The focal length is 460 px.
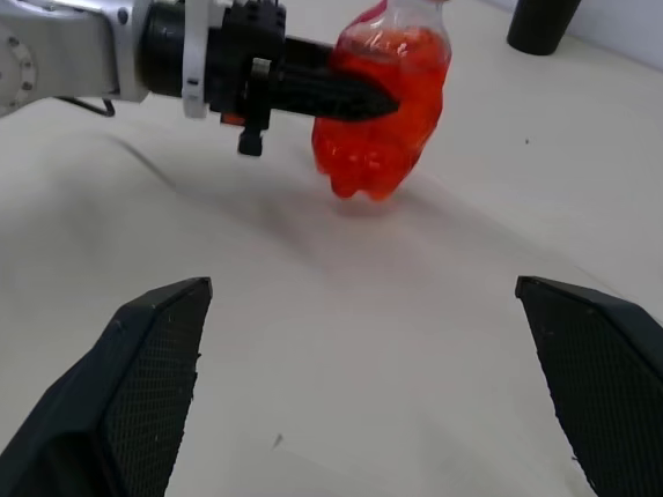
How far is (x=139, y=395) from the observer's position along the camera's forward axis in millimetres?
65

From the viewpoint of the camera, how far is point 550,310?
0.092 metres

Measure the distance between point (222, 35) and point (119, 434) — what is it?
0.745 ft

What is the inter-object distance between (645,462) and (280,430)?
7.20 inches

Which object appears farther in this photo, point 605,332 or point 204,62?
point 204,62

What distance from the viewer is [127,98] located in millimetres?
259

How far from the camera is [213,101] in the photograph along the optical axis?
0.258 m

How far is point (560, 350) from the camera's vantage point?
0.088 metres

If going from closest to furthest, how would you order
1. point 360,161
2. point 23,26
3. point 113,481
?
point 113,481 < point 23,26 < point 360,161

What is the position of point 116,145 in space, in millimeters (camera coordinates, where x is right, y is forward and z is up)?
(-177, 368, 85)

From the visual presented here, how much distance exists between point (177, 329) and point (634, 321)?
77mm

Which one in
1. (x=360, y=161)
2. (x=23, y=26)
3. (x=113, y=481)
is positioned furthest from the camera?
(x=360, y=161)

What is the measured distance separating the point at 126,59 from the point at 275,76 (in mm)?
81

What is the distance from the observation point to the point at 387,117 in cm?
27.8

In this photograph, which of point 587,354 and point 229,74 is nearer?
point 587,354

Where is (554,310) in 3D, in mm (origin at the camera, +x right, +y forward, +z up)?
(43, 90, -12)

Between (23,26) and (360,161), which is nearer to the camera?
(23,26)

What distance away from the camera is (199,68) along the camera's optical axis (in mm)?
242

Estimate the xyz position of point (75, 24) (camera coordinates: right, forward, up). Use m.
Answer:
(-0.127, 0.220, 0.111)

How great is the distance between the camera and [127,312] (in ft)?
0.243

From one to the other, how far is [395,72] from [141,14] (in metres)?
0.141

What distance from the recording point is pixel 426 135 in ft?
0.971
